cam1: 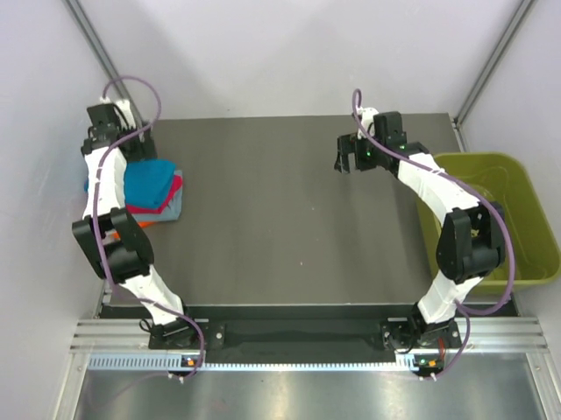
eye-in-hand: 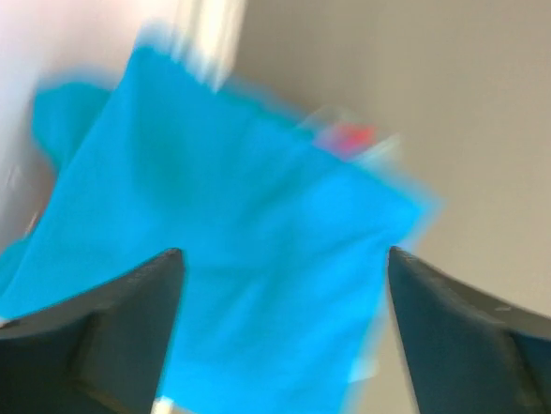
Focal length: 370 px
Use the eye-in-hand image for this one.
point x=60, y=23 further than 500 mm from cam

no

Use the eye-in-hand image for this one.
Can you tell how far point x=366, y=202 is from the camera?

229 mm

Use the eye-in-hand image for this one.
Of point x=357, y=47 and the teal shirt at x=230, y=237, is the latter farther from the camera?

no

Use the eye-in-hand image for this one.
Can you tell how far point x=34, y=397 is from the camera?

64 mm

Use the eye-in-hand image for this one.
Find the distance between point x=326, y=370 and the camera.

213 mm

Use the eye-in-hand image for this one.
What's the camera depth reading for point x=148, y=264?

123 mm

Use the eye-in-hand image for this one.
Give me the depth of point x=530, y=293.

325 mm

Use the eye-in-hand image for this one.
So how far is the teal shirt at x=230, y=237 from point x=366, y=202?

88 mm

